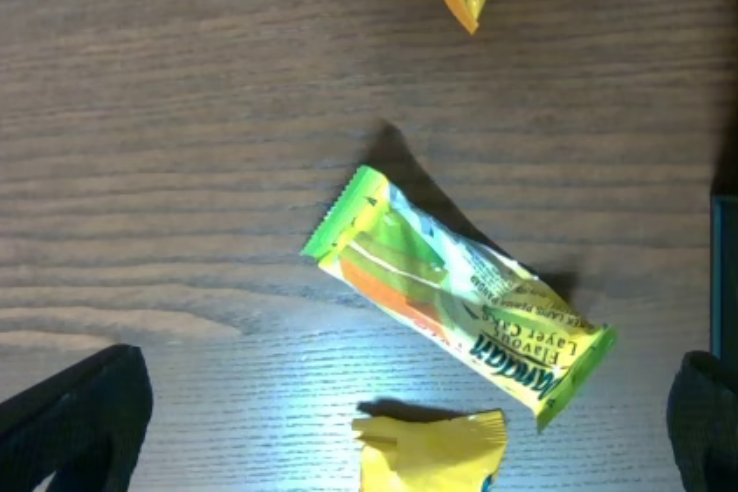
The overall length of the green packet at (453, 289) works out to 11.7 cm.
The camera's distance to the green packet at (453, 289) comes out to 22.4 cm.
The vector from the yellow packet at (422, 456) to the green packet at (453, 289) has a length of 6.9 cm.
